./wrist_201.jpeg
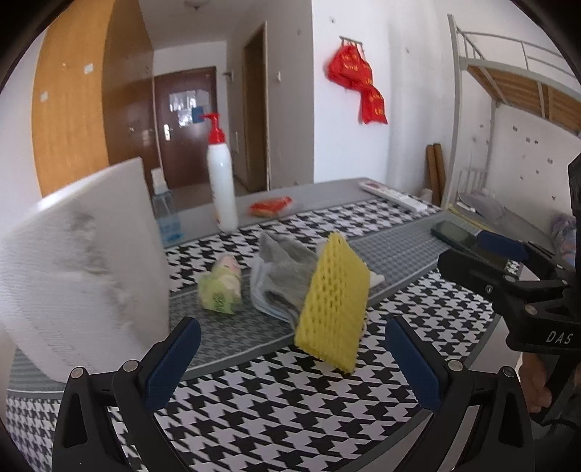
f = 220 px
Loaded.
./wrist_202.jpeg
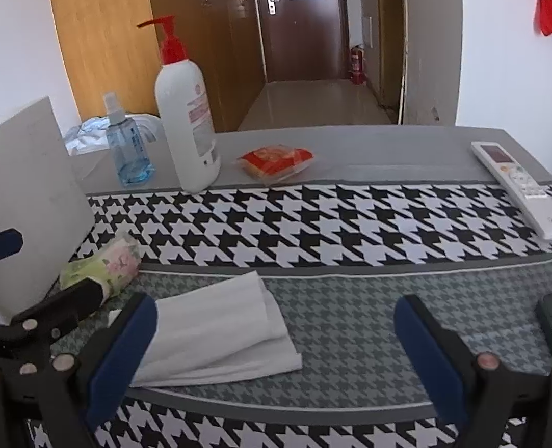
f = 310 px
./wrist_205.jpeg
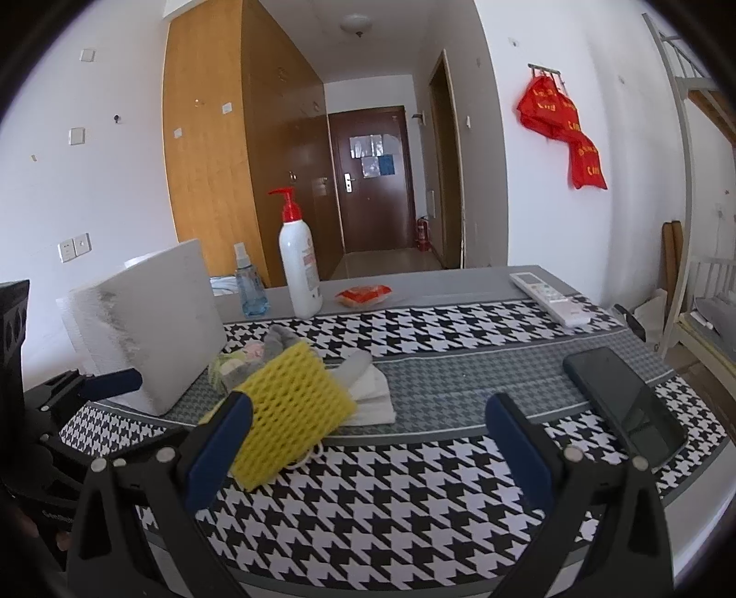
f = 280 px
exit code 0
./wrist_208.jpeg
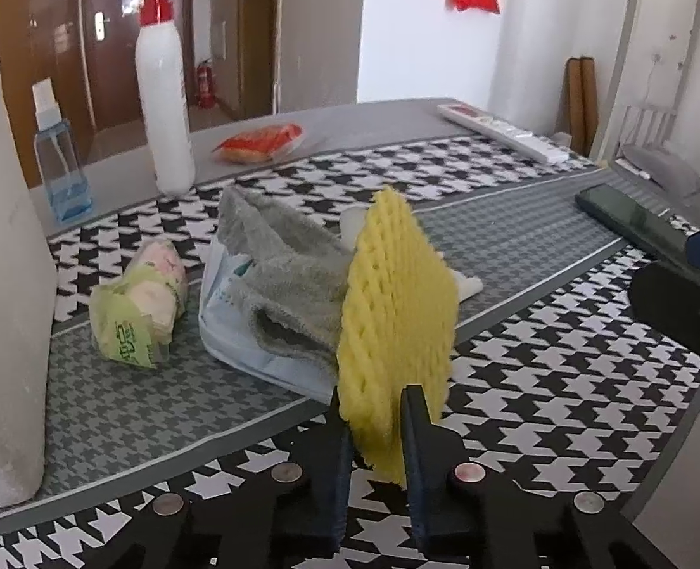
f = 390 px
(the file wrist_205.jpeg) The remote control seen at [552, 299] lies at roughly 0.34 metres from the camera.
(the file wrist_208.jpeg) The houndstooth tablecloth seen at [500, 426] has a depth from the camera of 0.15 metres.
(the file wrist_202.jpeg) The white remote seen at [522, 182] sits 0.26 metres from the camera.
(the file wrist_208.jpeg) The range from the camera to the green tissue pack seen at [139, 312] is 0.15 metres.
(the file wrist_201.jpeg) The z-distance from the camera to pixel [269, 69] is 1.47 metres.
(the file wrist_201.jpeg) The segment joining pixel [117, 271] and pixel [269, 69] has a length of 2.11 metres.
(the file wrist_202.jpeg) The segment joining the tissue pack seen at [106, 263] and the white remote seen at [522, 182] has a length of 0.42 metres.
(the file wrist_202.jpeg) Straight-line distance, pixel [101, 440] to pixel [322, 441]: 0.14 metres.
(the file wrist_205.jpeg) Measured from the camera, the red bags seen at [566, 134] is 0.86 metres away.
